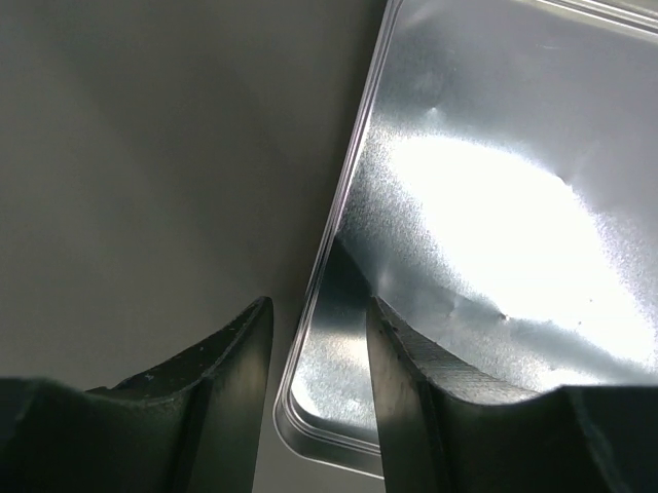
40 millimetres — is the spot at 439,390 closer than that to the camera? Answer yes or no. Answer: No
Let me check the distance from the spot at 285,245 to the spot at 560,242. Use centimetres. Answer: About 10.2 centimetres
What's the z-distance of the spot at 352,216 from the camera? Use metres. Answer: About 0.148 metres
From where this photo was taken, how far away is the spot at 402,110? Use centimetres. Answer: About 13.9 centimetres
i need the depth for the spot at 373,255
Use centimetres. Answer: About 15.1 centimetres
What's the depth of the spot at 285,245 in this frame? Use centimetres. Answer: About 15.1 centimetres
